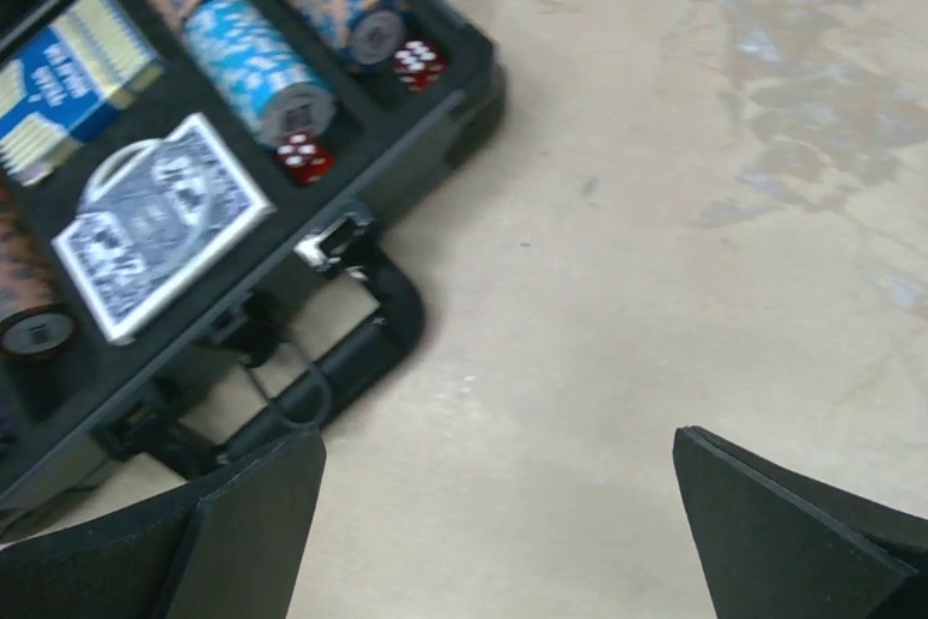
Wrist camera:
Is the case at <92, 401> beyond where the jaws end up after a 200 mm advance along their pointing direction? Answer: no
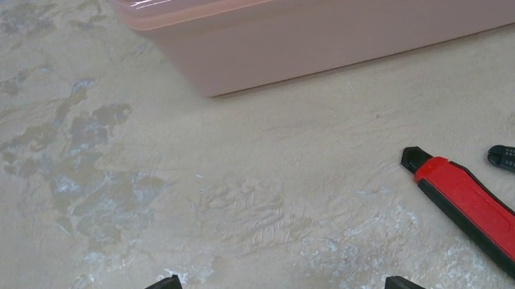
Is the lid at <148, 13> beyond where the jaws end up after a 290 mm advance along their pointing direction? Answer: no
